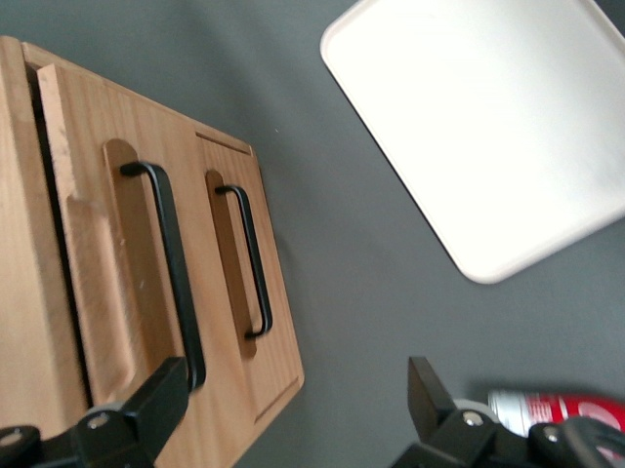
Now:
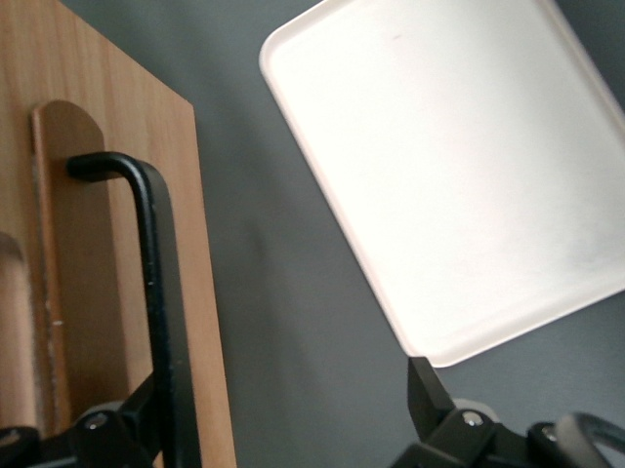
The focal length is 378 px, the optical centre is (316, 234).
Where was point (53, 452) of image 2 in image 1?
on the gripper
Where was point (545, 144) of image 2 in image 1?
[567, 85]
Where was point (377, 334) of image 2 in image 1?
[435, 262]
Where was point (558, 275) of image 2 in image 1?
[587, 195]
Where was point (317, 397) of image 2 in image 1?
[391, 317]
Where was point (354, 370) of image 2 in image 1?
[419, 292]
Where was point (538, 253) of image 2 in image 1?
[568, 179]
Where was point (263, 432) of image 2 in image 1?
[349, 350]
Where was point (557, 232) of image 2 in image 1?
[583, 159]
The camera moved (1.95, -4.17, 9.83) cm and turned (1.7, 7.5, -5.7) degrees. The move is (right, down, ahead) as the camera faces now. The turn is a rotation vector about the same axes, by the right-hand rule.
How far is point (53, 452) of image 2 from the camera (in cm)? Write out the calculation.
Same point in image 1: it moves with the camera, so can't triangulate
Estimated depth: about 9.3 cm
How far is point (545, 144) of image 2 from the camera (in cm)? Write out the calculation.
Same point in image 1: (567, 85)
Lens distortion: small
Without the rotation = (567, 85) rotated by (-1.7, -7.5, 5.7) degrees = (511, 129)
Shift in x = 511 - 545 = -34 px
Pixels from centre = 511 - 316 = 195 px
Depth = (focal length * move right - pixels from centre * move ahead) / shift = (378 * 1.95 - 195 * 9.83) / (-34) = (737.1 - 1916.85) / (-34) = -1179.75 / (-34) = 34.7 cm
